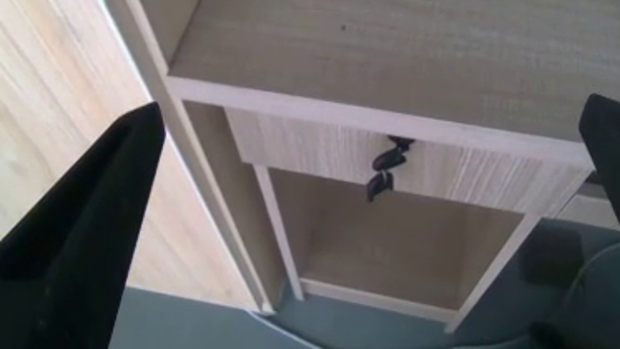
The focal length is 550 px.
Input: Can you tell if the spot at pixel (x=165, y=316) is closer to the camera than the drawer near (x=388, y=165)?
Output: no
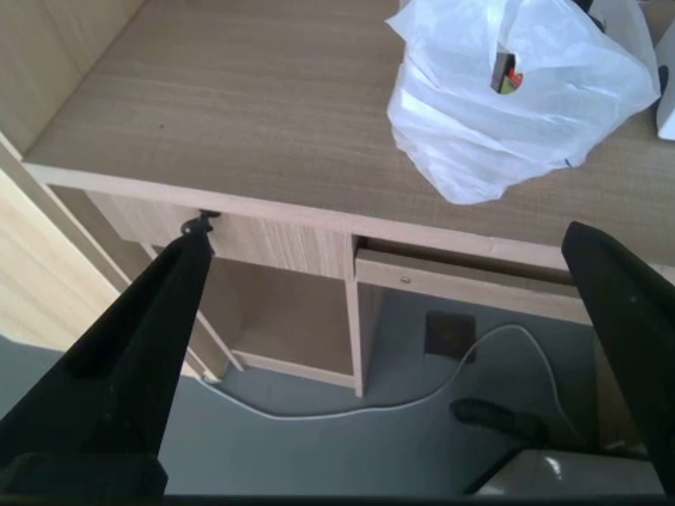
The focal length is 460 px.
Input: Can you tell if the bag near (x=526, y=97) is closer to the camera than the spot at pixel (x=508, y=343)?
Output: yes
